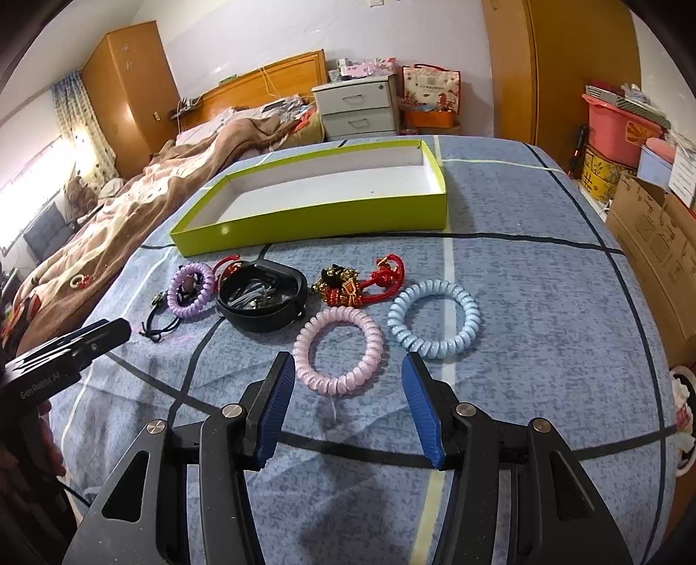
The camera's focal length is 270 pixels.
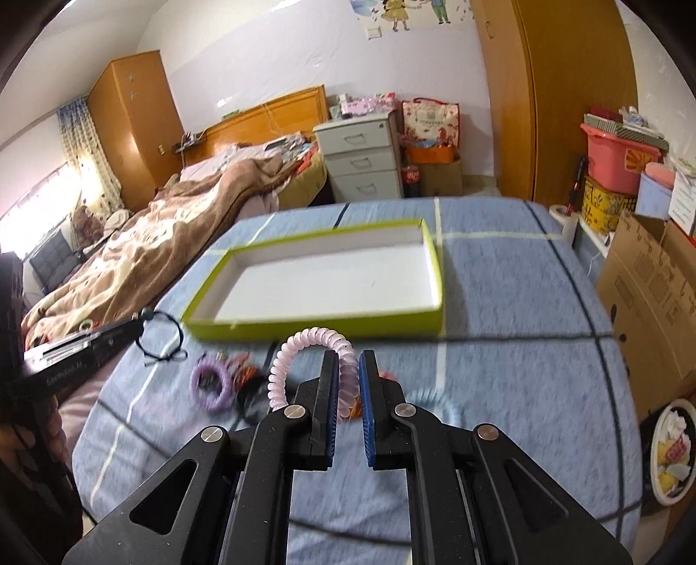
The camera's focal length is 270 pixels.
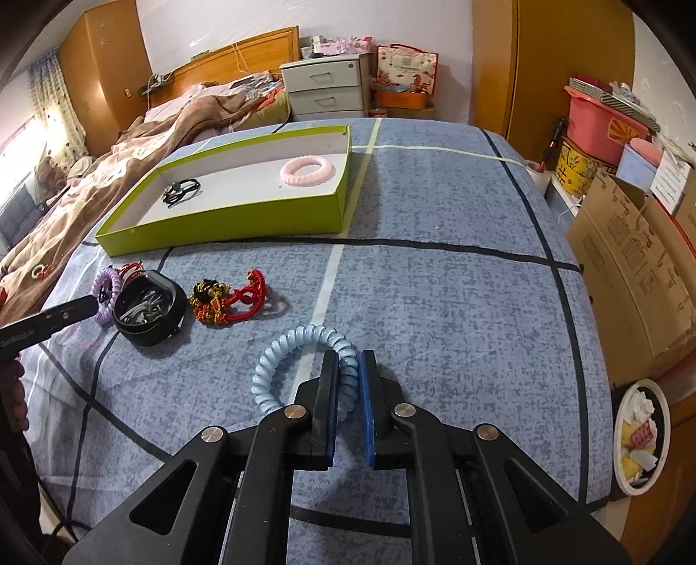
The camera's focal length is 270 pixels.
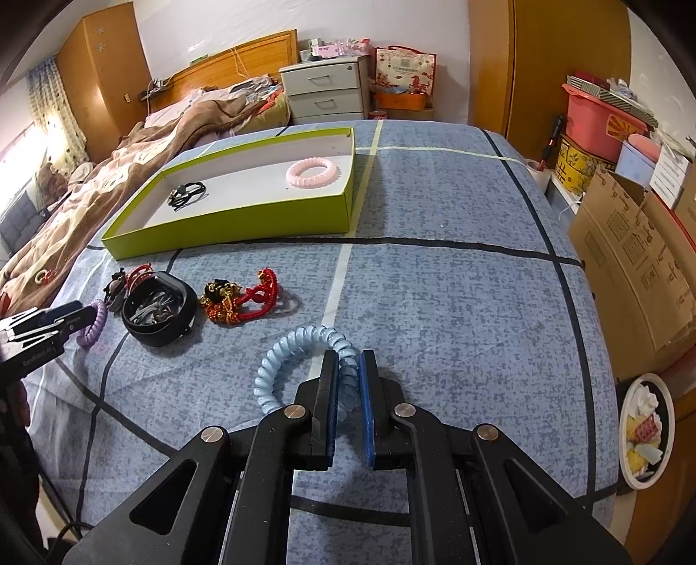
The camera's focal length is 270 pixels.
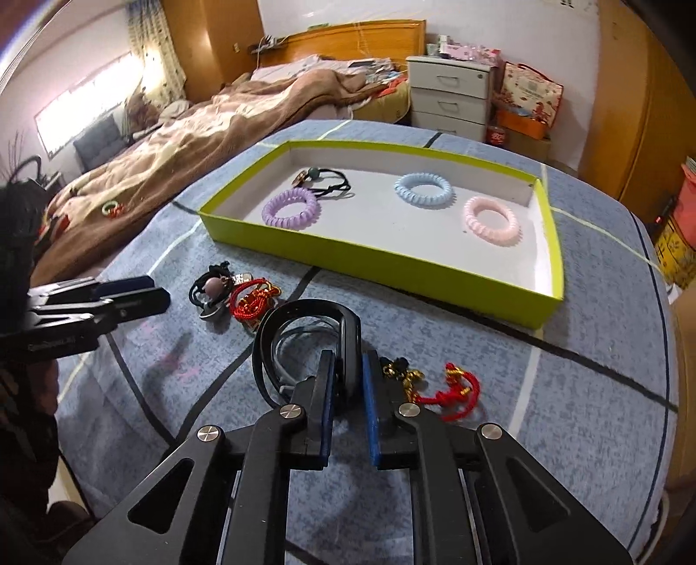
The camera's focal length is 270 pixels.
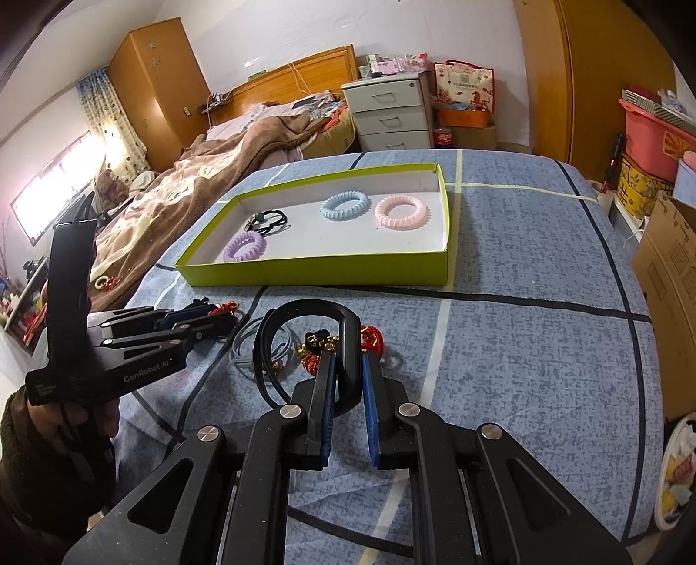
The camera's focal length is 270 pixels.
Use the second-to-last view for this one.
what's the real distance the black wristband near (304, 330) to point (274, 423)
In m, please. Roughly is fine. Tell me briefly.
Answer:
The distance is about 0.09 metres.
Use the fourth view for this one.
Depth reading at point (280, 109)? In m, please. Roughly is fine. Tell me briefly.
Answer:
The camera is 1.09 metres from point (280, 109).
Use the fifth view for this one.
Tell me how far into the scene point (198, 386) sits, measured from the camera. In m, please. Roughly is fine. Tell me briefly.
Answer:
It's about 0.14 metres away.
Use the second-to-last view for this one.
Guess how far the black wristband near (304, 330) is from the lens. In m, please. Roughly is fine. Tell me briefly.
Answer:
Looks like 0.16 metres.
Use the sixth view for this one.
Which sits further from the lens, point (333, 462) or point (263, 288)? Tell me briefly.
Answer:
Point (263, 288) sits farther back.
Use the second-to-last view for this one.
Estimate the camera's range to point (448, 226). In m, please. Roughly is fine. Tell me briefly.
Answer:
About 0.20 metres from the camera.
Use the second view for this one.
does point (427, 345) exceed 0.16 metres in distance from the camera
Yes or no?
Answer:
Yes
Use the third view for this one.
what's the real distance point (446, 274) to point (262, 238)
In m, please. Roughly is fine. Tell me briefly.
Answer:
Close to 0.13 metres.
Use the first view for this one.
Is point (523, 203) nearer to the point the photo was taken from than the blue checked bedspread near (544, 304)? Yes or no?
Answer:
No
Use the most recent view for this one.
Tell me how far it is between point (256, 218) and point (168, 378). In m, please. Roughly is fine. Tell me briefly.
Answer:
0.22 metres or so.
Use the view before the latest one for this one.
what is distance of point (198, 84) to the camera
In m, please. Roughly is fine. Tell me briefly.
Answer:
I'd say 1.58 metres.
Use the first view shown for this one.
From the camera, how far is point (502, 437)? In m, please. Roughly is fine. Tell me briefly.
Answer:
Looks like 0.06 metres.
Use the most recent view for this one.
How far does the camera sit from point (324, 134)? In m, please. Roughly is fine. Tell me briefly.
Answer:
Roughly 1.08 metres from the viewpoint.
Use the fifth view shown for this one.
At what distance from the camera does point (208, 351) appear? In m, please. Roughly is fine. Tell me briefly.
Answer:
About 0.16 metres.
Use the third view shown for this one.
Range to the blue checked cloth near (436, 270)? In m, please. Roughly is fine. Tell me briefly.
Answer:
Approximately 0.16 metres.
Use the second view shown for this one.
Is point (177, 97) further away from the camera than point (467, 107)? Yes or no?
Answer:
Yes
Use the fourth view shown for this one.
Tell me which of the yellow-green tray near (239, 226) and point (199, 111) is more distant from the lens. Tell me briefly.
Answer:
My answer is point (199, 111).
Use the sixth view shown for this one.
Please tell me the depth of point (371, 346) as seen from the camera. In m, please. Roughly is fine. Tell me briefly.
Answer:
0.15 metres or so.
